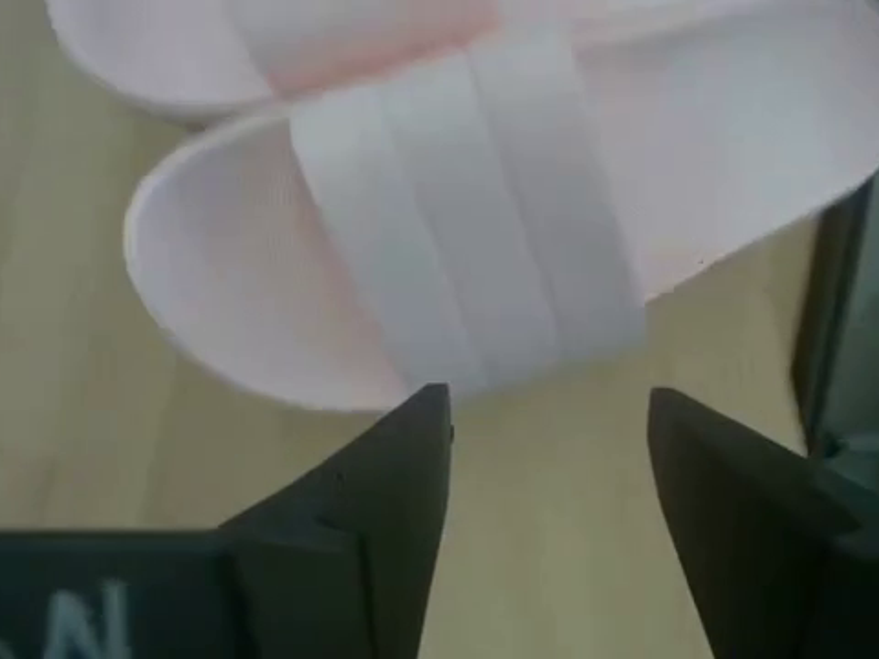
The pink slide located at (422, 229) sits seven centimetres from the gripper's fingertips.
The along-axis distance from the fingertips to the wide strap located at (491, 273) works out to six centimetres.
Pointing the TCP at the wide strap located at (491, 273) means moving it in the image up.
